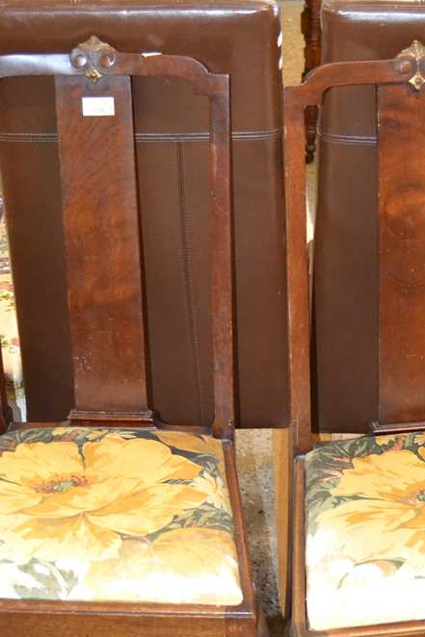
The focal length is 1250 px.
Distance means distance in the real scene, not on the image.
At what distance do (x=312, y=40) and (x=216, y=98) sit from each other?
7.12 feet

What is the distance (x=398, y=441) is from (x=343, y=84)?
48 cm

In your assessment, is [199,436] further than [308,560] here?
Yes

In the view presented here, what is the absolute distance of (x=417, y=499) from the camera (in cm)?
156

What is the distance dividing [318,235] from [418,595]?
582 millimetres

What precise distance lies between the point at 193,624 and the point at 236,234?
61 centimetres

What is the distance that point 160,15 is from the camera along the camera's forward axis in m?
1.69

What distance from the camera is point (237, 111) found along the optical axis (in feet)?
5.71

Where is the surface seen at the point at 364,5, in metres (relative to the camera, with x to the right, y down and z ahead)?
(0.20, -0.40, 1.66)

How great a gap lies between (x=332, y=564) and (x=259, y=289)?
1.67 ft

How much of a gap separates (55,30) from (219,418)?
1.86 feet

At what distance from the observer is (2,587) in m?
1.45

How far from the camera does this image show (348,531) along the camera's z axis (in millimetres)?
1509

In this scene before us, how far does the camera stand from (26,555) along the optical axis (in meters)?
1.48

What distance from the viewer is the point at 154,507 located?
1.56m

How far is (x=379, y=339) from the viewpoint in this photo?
176cm

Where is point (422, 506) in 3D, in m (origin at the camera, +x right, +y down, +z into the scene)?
(0.26, 0.24, 1.54)

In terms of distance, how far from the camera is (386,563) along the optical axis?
1.44 meters

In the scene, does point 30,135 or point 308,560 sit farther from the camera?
point 30,135

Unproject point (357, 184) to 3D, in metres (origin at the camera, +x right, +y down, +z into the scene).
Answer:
(0.20, -0.18, 1.75)
